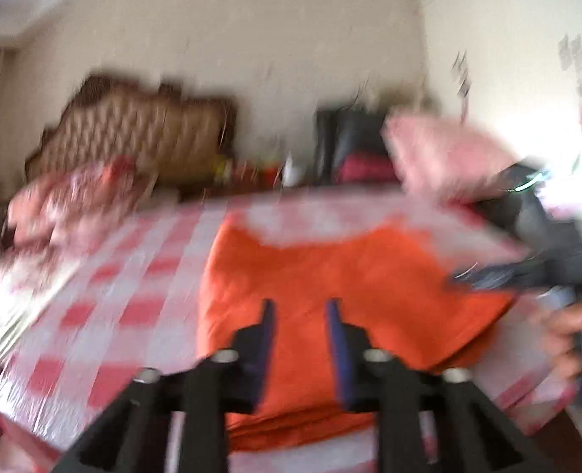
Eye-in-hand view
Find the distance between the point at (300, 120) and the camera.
1.5 m or so.
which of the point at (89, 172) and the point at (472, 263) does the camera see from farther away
Farther: the point at (89, 172)
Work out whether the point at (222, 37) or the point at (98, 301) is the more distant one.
My answer is the point at (222, 37).
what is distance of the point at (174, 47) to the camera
Its depth is about 1.3 m.
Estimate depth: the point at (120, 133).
Close to 1.4 m.
